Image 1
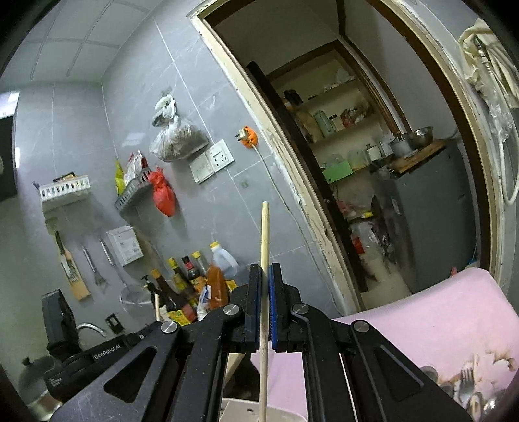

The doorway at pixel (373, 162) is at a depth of 147.6 centimeters.
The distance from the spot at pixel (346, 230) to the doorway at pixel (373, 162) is 66.8 centimeters.
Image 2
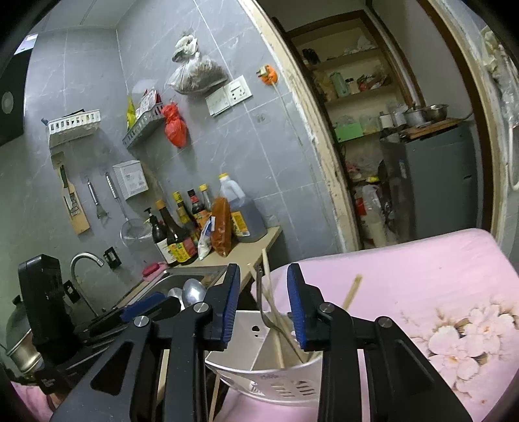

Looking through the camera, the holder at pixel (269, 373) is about 12.8 centimeters away.
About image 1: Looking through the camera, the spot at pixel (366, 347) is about 5.6 centimeters away.
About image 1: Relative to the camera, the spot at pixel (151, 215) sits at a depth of 85.3 centimeters.
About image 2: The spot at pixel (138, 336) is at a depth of 6.1 centimeters.
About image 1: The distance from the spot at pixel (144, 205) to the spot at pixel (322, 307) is 90.9 centimeters.
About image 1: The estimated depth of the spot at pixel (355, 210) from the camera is 171.1 centimeters.
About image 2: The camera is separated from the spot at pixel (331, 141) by 61.4 centimeters.
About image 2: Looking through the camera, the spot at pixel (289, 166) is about 63.2 centimeters away.
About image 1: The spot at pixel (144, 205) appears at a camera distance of 85.0 centimeters.
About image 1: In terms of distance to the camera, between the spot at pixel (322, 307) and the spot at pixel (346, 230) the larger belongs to the spot at pixel (346, 230).
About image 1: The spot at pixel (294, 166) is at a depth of 58.9 centimeters.
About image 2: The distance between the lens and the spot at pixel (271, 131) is 60.0 centimeters.
